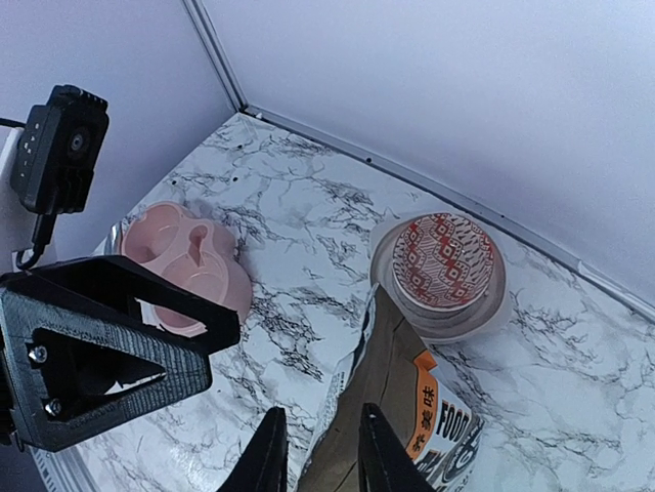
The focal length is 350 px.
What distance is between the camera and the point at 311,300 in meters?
0.486

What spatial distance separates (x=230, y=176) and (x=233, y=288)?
0.886ft

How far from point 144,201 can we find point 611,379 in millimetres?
880

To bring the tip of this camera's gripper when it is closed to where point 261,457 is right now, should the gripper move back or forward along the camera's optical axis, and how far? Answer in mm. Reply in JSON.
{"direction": "back", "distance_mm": 27}

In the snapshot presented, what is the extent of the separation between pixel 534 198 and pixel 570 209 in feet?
0.181

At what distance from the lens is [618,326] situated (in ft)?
1.150

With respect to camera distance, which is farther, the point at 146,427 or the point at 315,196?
the point at 315,196

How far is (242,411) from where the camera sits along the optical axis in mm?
420

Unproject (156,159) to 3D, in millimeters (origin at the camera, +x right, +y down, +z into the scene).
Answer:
(-374, -192, 738)

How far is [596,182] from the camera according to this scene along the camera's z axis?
32.7 centimetres

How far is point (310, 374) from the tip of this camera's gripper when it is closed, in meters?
0.356

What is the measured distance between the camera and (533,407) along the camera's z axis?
0.339m

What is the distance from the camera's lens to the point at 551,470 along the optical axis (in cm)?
29.0

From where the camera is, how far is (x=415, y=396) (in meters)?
0.157

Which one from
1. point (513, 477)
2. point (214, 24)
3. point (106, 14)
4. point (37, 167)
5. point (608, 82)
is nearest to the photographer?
point (37, 167)

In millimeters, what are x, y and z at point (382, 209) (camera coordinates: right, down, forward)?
(99, -52, 541)

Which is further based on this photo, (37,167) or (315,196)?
(315,196)

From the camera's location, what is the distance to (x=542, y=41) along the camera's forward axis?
0.861 ft

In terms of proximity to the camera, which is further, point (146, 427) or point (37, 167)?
point (146, 427)

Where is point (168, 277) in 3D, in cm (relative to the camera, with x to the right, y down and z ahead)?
(-23.6, 5.4, 51.9)

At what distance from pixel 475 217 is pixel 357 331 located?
0.244 meters

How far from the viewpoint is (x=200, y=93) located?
740 millimetres

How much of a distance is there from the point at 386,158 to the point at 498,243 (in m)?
0.248

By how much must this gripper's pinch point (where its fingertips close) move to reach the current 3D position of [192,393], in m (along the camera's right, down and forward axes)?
(-0.044, -0.001, 0.015)

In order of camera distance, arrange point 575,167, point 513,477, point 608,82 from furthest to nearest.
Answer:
point 575,167 > point 513,477 > point 608,82

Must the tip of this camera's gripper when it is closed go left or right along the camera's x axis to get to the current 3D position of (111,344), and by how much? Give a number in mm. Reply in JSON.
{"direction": "left", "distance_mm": 70}

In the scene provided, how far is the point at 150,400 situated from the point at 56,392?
3.9cm
